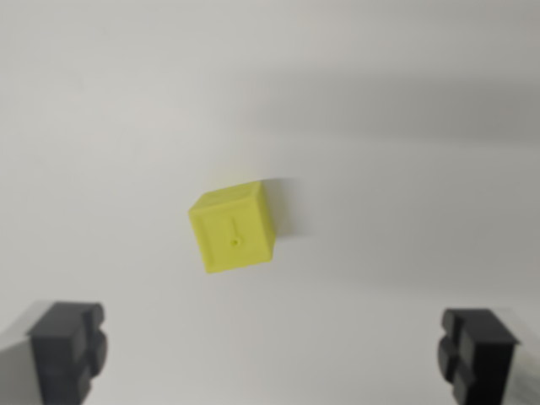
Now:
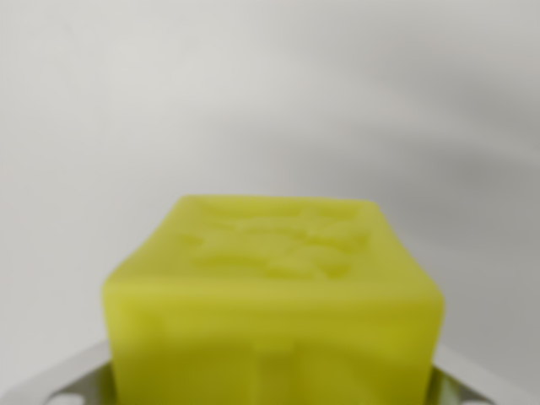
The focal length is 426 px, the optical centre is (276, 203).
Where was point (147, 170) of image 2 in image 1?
[134, 254]
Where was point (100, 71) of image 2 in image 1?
[75, 186]
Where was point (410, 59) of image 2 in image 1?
[324, 105]
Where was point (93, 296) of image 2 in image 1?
[122, 368]
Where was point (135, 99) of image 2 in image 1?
[108, 200]
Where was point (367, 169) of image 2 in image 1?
[318, 205]
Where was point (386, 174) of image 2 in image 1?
[336, 204]
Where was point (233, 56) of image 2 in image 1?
[176, 144]
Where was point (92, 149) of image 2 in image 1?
[86, 250]
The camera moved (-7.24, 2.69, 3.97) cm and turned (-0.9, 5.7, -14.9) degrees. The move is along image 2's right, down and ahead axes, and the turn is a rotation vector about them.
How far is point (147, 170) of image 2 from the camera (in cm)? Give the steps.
Match in image 1: (134, 254)
Lens distortion: small
With the camera's turn undone = (134, 254) rotated by (0.9, -5.7, 14.9) degrees = (78, 204)
Parallax in x = 78 − 147 = -69 px
Pixels from centre = 78 − 276 = -198 px
Depth = (focal length × move right − pixels from centre × move ahead) ÷ parallax = (426 × (-7.24) − (-198) × 3.97) ÷ (-69) = (-3084.24 − (-786.06)) ÷ (-69) = -2298.18 ÷ (-69) = 33.3 cm
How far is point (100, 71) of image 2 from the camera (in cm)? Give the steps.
Match in image 1: (75, 186)
Lens distortion: small
With the camera's turn undone = (75, 186) rotated by (0.9, -5.7, 14.9) degrees = (33, 119)
Parallax in x = 33 − 100 = -67 px
Pixels from centre = 33 − 276 = -243 px
Depth = (focal length × move right − pixels from centre × move ahead) ÷ parallax = (426 × (-7.24) − (-243) × 3.97) ÷ (-67) = (-3084.24 − (-964.71)) ÷ (-67) = -2119.53 ÷ (-67) = 31.6 cm
